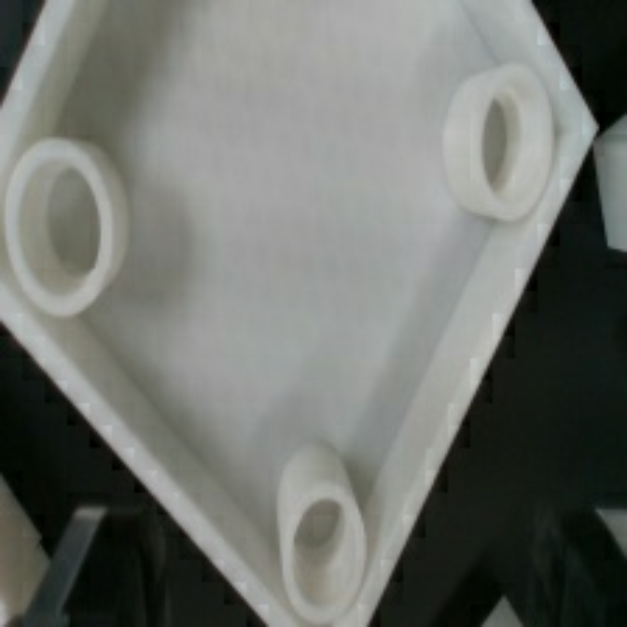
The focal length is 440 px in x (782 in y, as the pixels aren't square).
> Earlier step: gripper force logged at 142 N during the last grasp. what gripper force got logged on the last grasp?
It was logged at 142 N.
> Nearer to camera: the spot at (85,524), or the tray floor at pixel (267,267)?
Should be the spot at (85,524).
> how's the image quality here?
soft and low-res, with jagged edges
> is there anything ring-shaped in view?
Yes, there are white ring-shaped pieces in view.
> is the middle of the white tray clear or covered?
clear
